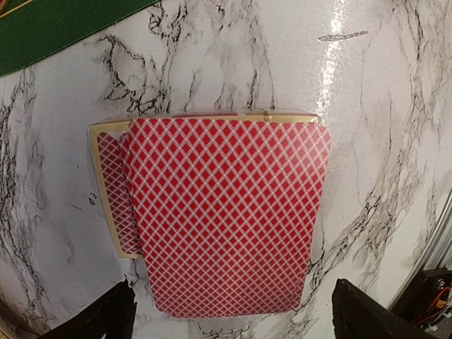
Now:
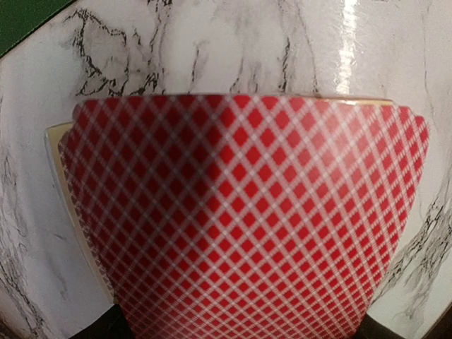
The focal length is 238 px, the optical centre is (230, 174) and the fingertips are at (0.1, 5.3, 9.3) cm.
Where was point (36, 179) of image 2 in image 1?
[62, 160]
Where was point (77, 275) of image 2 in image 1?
[86, 241]
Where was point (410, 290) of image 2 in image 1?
[359, 267]
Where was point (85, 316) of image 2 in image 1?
[87, 281]
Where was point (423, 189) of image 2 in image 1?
[360, 180]
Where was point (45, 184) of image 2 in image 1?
[70, 165]
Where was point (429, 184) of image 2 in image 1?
[365, 176]
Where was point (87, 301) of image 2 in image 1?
[92, 265]
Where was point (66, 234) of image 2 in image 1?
[82, 205]
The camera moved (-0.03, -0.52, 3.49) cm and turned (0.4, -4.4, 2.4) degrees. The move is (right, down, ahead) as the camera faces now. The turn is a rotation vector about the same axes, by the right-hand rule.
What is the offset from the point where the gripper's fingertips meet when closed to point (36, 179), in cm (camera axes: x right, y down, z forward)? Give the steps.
Match in image 1: (62, 160)
Lens distortion: too large to triangulate
Depth by eye ≈ 7.6 cm
Right of the camera ≈ -8.1 cm
Down from the camera ≈ 0.2 cm
Offset = (right, down, depth) - fingertips = (-8.1, 0.2, 7.6) - (0.1, 5.3, 9.3) = (-8.2, -5.1, -1.7) cm
If I closed now, would that point be between the fingertips? no
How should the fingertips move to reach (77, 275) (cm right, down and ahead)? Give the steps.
Match in image 1: (86, 241)
Lens distortion: too large to triangulate
Depth by eye ≈ 9.4 cm
Right of the camera ≈ -7.6 cm
Down from the camera ≈ 5.0 cm
Offset = (right, down, depth) - fingertips = (-7.6, 5.0, 9.4) - (0.1, 5.3, 9.3) = (-7.7, -0.3, 0.1) cm
If I closed now, would that point be between the fingertips? no
